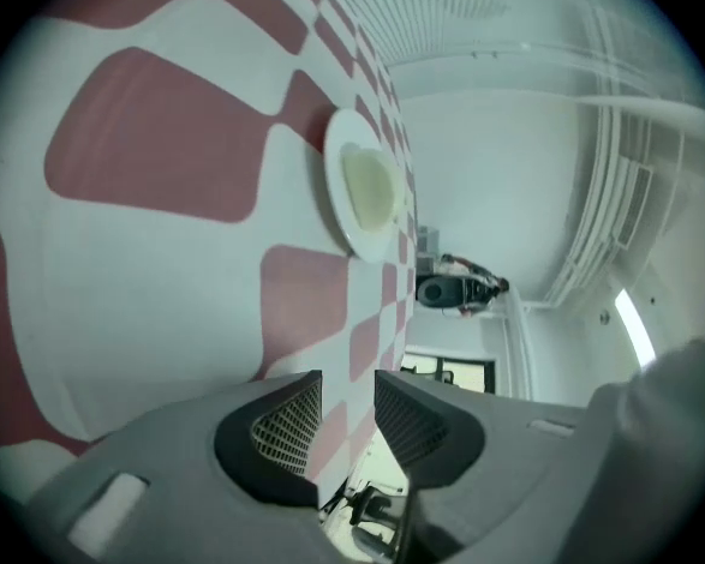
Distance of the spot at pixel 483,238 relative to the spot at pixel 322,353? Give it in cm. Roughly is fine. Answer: Around 305 centimetres
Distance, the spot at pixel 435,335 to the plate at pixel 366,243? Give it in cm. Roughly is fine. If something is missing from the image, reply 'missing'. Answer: Around 335 centimetres
